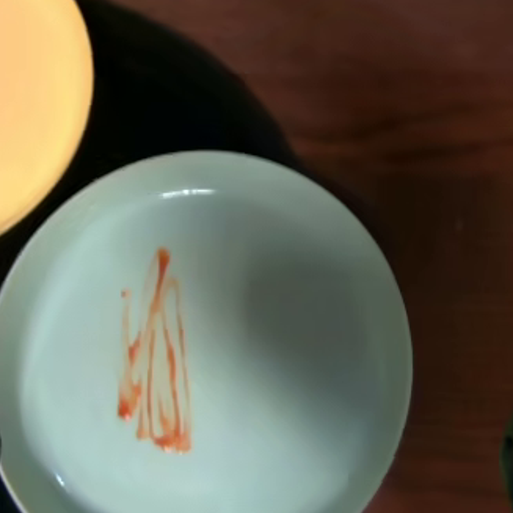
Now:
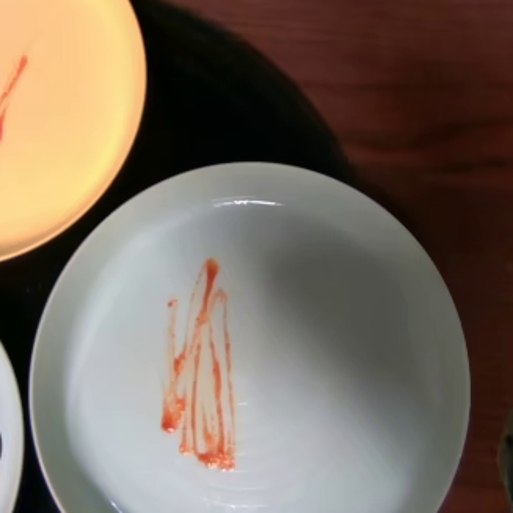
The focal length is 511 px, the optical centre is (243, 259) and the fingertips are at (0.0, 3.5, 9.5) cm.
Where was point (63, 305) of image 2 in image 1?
[15, 298]
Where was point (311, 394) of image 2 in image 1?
[256, 380]
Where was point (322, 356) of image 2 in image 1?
[272, 339]
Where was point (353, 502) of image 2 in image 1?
[299, 484]
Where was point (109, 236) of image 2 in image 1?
[60, 228]
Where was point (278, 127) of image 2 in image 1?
[224, 119]
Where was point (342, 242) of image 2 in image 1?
[290, 227]
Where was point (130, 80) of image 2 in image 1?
[79, 78]
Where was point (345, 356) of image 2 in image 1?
[294, 338]
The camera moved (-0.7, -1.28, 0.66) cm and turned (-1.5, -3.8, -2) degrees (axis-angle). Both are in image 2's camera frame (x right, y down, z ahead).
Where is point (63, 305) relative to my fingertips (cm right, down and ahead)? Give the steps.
Match in image 1: (15, 298)
Lens distortion: small
With the camera's turn undone = (15, 298) rotated by (1.5, 3.8, 2) degrees = (54, 277)
Disparity in y = 277 − 305 = -28 px
Pixels from centre = 277 − 259 = 18 px
Depth = (focal length × move down − pixels from centre × move ahead) / disparity = (511 × (-1.28) − 18 × 0.66) / (-28) = (-654.08 − 11.88) / (-28) = -665.96 / (-28) = 23.8 cm
Right of the camera = (x − centre x) × depth / focal length = (63 − 243) × 23.8 / 511 = -8.4 cm
Down from the camera = (y − centre y) × depth / focal length = (305 − 259) × 23.8 / 511 = 2.1 cm
Offset = (right, down, depth) − fingertips = (-8.4, 2.1, 23.8) − (0.0, 3.5, 9.5) = (-8.4, -1.4, 14.3) cm
Between the fingers? no
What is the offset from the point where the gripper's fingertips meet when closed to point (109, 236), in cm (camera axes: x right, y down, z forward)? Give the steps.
Match in image 1: (60, 228)
Lens distortion: small
With the camera's turn undone = (60, 228) rotated by (1.5, 3.8, 2) degrees = (98, 210)
Disparity in y = 210 − 236 = -26 px
Pixels from centre = 210 − 259 = -49 px
Depth = (focal length × move down − pixels from centre × move ahead) / disparity = (511 × (-1.28) − (-49) × 0.66) / (-26) = (-654.08 − (-32.34)) / (-26) = -621.74 / (-26) = 23.9 cm
Right of the camera = (x − centre x) × depth / focal length = (109 − 243) × 23.9 / 511 = -6.3 cm
Down from the camera = (y − centre y) × depth / focal length = (236 − 259) × 23.9 / 511 = -1.1 cm
Offset = (right, down, depth) − fingertips = (-6.3, -1.1, 23.9) − (0.0, 3.5, 9.5) = (-6.3, -4.6, 14.4) cm
Between the fingers? no
